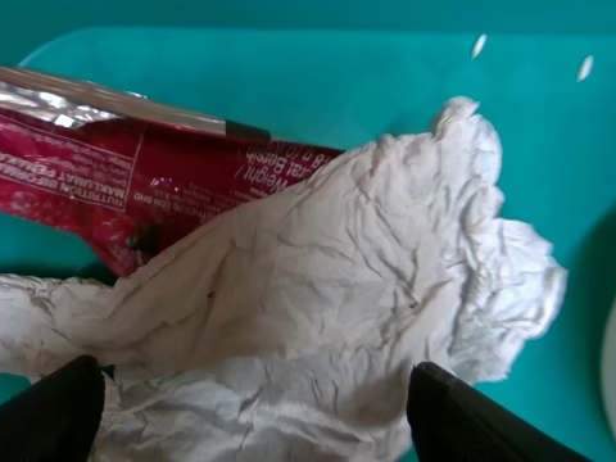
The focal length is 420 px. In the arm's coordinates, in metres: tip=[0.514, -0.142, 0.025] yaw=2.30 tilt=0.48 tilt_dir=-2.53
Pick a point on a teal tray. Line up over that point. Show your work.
Teal tray: pixel (331, 71)
Going straight down, the gripper lands at: (253, 379)
Offset right in the image ≈ 0.022 m
Offset up in the image ≈ 0.081 m
Image right, in the arm's axes = (cos(yaw), sin(yaw)) = (cos(2.30), sin(2.30)) = (-0.666, 0.746)
Image up, in the arm's axes = (-sin(yaw), cos(yaw)) = (-0.746, -0.666)
Move = offset right × image right + offset up × image up = 0.022 × (-0.666, 0.746) + 0.081 × (-0.746, -0.666) = (-0.075, -0.038) m
Target = tip + move = (0.514, -0.142) + (-0.075, -0.038) = (0.439, -0.180) m
Distance to move = √((-0.075)² + (-0.038)²) = 0.084 m
Lined up already (within 0.02 m)? 0.084 ≥ 0.02, so no
